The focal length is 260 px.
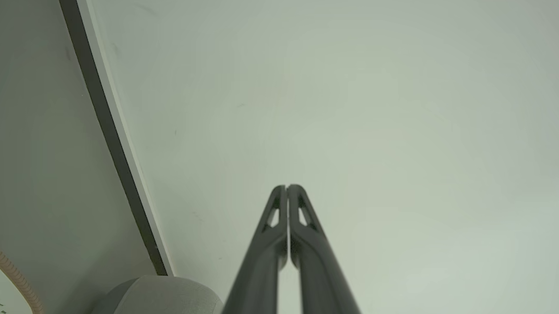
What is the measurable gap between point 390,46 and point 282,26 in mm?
242

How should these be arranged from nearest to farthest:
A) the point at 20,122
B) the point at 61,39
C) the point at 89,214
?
the point at 20,122 < the point at 61,39 < the point at 89,214

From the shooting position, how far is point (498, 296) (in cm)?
90.9

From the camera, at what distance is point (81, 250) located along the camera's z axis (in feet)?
1.987

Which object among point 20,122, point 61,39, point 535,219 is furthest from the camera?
point 535,219

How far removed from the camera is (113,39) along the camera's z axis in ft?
1.932

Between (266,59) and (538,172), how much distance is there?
0.801 metres

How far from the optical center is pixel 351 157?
0.695 m

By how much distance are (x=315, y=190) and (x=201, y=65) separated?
44.8 centimetres

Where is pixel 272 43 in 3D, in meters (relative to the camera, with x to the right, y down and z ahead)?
(-0.015, -0.253, 0.578)

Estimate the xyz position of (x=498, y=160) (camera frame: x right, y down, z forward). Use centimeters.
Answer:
(59.8, 1.0, 67.1)

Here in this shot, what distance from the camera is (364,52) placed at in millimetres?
579

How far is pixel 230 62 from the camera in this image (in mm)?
601

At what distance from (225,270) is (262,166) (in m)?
0.468

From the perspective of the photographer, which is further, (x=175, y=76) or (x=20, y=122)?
(x=175, y=76)

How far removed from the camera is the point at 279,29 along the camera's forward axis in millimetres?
566

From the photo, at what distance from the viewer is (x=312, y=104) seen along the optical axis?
2.082ft

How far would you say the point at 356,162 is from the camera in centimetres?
70.1

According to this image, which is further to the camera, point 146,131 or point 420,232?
point 420,232

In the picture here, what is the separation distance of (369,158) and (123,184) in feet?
2.371

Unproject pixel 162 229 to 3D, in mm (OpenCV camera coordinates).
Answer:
(-393, 246, 845)

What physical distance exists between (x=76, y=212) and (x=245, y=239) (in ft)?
1.543

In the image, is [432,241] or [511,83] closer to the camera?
[511,83]
